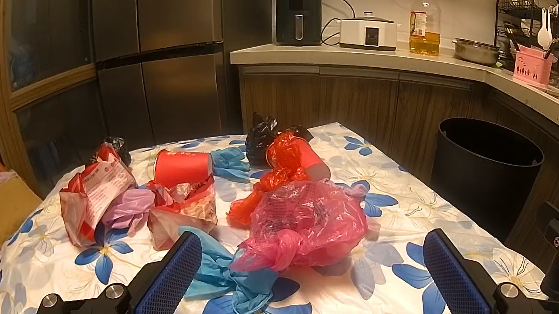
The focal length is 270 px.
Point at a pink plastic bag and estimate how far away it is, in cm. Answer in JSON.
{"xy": [303, 224], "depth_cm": 24.7}
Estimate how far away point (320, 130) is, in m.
0.697
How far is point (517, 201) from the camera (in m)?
0.367
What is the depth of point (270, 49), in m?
1.043
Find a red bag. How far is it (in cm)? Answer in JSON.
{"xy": [92, 188], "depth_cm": 26.2}
